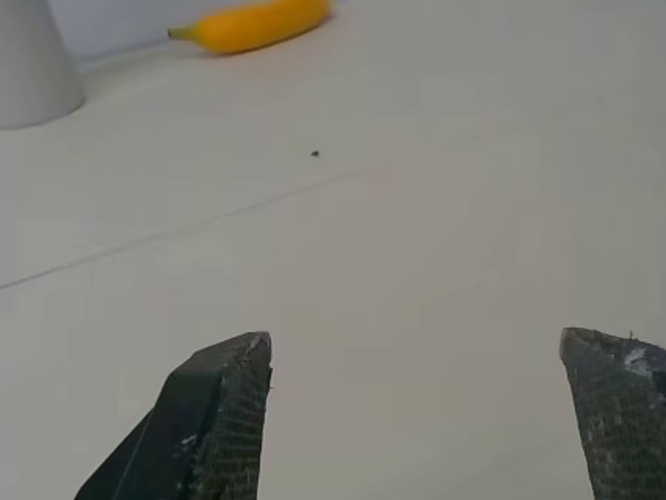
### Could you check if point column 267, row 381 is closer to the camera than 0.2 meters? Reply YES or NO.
YES

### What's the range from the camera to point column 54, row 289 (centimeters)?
28.2 centimeters

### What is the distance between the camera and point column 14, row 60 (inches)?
18.9 inches

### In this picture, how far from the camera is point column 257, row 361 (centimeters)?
9.6 centimeters

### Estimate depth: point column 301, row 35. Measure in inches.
23.7 inches

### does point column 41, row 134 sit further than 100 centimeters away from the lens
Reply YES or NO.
NO

